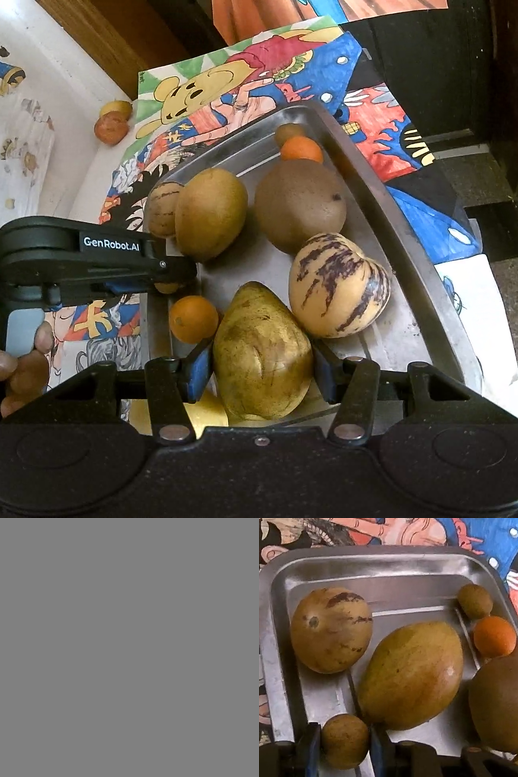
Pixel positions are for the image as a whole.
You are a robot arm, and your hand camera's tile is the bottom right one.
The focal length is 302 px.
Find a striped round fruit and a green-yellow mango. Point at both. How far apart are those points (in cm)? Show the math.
Striped round fruit: pixel (331, 630), depth ≈ 15.6 cm
Green-yellow mango: pixel (411, 675), depth ≈ 14.8 cm
Offset in the image plane ≈ 4.6 cm
Depth offset = 15.6 - 14.8 = 0.8 cm
Total distance = √(offset in the image plane² + depth offset²) = √(4.6² + 0.8²) = 4.7 cm
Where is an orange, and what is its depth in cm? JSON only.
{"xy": [494, 636], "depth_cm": 19.4}
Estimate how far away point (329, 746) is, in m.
0.137
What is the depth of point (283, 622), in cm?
18.5
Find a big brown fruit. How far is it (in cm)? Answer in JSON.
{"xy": [505, 703], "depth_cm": 15.8}
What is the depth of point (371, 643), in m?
0.199
